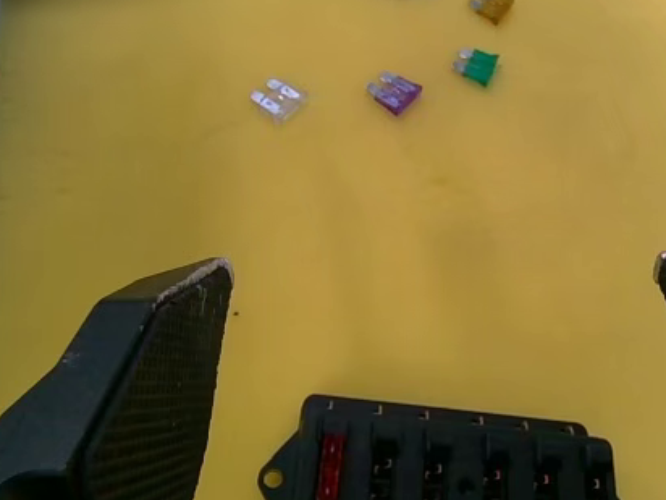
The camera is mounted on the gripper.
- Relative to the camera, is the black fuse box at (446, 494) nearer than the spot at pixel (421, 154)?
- Yes
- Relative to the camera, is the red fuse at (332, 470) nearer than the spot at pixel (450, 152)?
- Yes
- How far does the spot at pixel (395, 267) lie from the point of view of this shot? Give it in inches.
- 8.9 in
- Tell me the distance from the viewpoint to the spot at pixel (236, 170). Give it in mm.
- 246 mm
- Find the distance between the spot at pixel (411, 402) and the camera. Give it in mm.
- 205 mm
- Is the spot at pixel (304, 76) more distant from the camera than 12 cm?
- Yes
